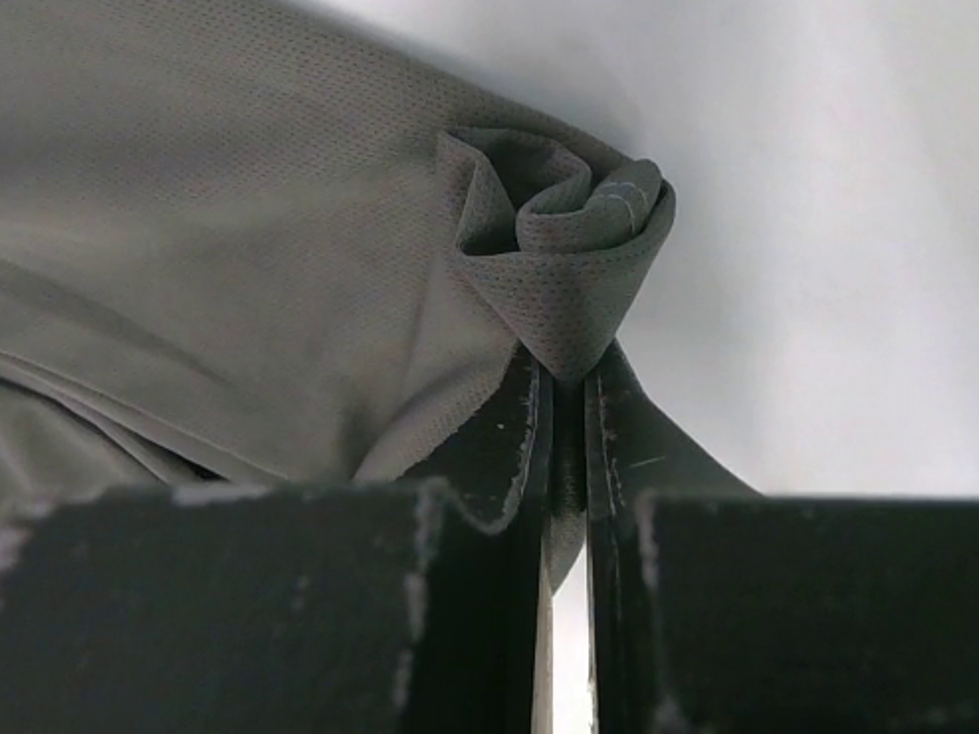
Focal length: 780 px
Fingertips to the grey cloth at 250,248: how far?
0.080m

